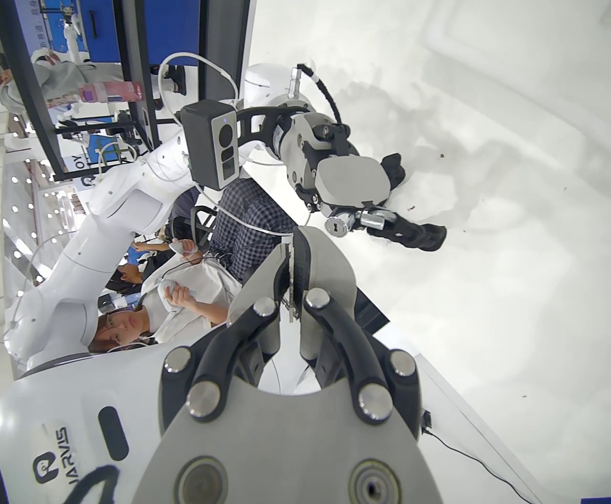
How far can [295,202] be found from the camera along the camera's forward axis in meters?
0.546

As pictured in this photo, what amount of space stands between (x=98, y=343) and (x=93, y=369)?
2.555 ft

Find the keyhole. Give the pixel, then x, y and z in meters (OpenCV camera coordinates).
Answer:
(336, 226), at (0.028, -0.012, 0.168)

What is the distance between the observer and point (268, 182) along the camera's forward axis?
0.599 metres

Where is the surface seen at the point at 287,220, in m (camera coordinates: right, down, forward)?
(-0.047, -0.092, 0.926)

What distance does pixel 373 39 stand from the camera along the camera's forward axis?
299 millimetres

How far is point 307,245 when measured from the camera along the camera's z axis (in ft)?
0.354

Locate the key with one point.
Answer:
[290,304]

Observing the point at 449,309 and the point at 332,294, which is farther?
the point at 449,309

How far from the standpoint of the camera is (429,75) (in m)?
0.270

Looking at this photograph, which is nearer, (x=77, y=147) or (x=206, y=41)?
(x=206, y=41)

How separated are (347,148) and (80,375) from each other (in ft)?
1.520

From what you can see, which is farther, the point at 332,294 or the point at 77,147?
the point at 77,147

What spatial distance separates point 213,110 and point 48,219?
6.099 meters

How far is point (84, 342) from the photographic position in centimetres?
40.8

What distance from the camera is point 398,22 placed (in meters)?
0.270

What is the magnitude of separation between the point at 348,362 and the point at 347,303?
0.108ft

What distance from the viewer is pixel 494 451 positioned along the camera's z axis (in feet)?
3.254

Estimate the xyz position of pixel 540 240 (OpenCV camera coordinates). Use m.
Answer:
(0.284, -0.003, 0.245)
